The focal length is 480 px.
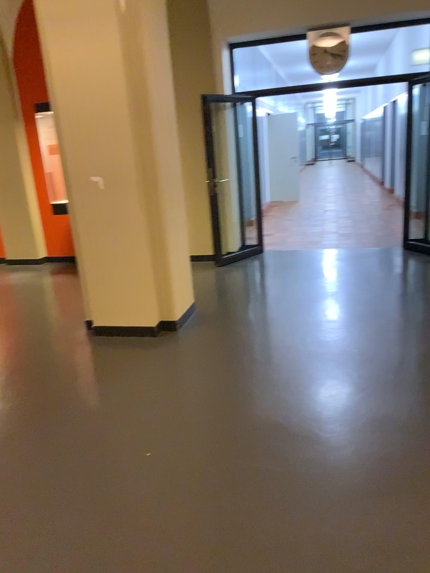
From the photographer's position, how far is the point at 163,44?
3617 millimetres

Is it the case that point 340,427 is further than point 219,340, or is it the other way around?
point 219,340

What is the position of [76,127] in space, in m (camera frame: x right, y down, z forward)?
(-1.01, -1.12, 3.49)

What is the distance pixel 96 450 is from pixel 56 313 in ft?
8.16

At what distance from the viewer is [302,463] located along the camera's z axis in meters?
2.18

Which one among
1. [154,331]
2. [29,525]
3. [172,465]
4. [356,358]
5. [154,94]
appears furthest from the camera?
[154,331]

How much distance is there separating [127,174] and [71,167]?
457mm

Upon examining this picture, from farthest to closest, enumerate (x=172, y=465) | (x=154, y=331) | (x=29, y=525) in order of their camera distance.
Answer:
(x=154, y=331) > (x=172, y=465) > (x=29, y=525)

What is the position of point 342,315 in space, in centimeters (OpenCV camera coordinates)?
(106, 29, 394)

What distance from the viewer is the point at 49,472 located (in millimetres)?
2264

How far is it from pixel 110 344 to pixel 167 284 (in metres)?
0.66

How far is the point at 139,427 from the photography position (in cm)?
257

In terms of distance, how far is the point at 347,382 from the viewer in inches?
113

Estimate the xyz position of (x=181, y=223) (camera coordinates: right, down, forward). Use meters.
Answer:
(-0.27, -0.47, 3.96)

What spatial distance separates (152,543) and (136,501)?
254mm

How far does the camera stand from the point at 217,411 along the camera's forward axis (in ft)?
8.75

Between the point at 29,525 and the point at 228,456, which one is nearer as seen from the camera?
the point at 29,525

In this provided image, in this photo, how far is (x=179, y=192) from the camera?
3883mm

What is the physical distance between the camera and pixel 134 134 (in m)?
3.48

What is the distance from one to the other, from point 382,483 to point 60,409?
181cm

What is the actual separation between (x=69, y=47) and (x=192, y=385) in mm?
2470

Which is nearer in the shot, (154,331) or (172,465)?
(172,465)

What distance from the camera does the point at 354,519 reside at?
1840 mm
